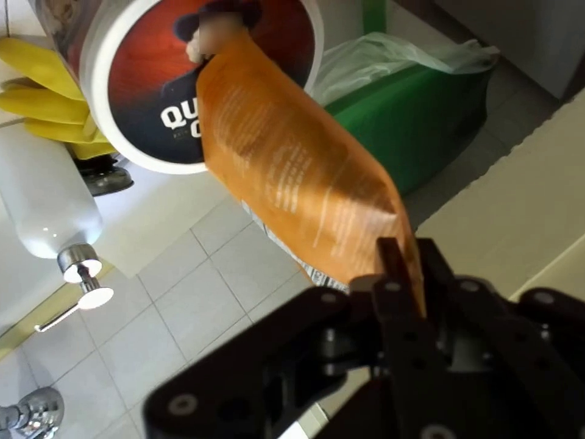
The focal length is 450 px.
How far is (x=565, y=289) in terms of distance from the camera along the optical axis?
26.7cm

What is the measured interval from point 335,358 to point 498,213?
0.213m

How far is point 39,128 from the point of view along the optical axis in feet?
1.463

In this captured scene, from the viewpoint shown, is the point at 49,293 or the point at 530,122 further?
the point at 49,293

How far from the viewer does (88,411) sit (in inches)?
26.29

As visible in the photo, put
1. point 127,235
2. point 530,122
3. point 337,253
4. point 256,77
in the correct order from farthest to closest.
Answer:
point 127,235 > point 530,122 > point 256,77 > point 337,253

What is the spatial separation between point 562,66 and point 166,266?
2.036ft

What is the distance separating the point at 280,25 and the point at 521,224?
0.633 ft

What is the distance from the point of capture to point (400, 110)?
40.9 cm

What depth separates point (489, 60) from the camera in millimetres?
420

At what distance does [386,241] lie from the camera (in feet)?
0.519

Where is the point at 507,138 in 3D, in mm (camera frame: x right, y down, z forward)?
(306, -115, 618)

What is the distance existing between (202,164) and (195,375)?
0.209 meters

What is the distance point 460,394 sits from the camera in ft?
0.253

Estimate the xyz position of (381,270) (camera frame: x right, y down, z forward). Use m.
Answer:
(0.029, 0.017, 0.145)

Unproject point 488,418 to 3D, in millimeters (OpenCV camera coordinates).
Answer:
(36, 37, 80)

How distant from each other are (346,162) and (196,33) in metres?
0.103

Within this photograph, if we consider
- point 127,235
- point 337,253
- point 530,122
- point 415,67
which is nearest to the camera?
point 337,253

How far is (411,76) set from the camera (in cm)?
38.1

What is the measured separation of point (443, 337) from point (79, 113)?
0.426 metres

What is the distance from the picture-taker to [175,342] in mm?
663

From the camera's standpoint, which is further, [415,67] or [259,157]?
[415,67]

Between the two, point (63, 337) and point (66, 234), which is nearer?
point (66, 234)
